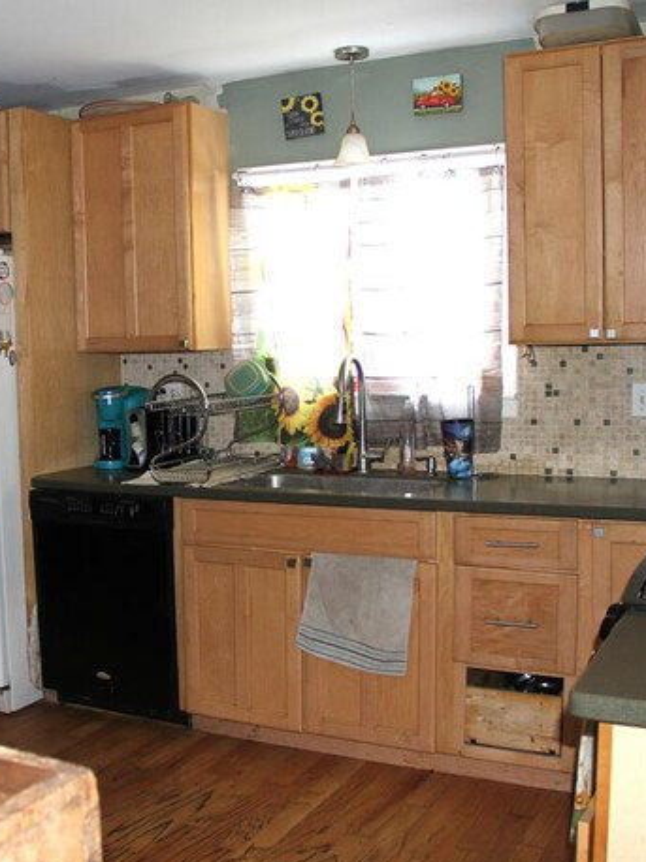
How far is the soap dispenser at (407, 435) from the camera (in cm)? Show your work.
Edge pixels: (406, 399), (406, 473)
Real span ≈ 26.6 cm
Apparent span = 473 − 399 = 74 px
Focal length ≈ 1070 px
Distance = focal length × real span / apparent span = 1070 × 26.6 / 74 = 384.6 cm
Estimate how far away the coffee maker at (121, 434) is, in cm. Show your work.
Edge pixels: (122, 384), (122, 469)
Real span ≈ 32.6 cm
Apparent span = 469 − 384 = 85 px
Distance = focal length × real span / apparent span = 1070 × 32.6 / 85 = 410.4 cm
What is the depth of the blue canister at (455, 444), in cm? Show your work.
Edge pixels: (456, 418), (461, 479)
Real span ≈ 20.8 cm
Apparent span = √((461 − 456)² + (479 − 418)²) = 61 px
Distance = focal length × real span / apparent span = 1070 × 20.8 / 61 = 364.9 cm
